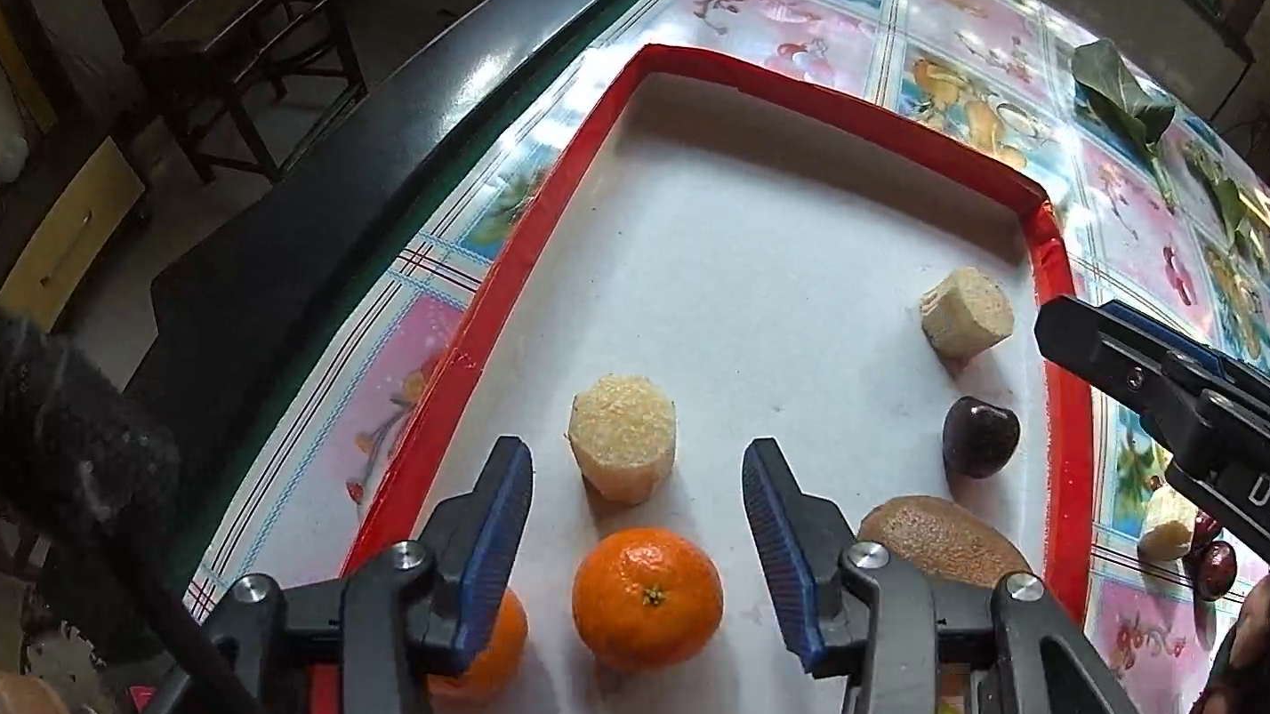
Between the kiwi seen at column 936, row 536 and the dark cherry seen at column 981, row 436, which is further from where the shot was taken?
=> The dark cherry
Need depth of the pale peeled fruit chunk seen at column 621, row 420 from the camera.
=> ~13.4 cm
What's the grasp width for the pale peeled fruit chunk seen at column 621, row 420?
=> ~2.7 cm
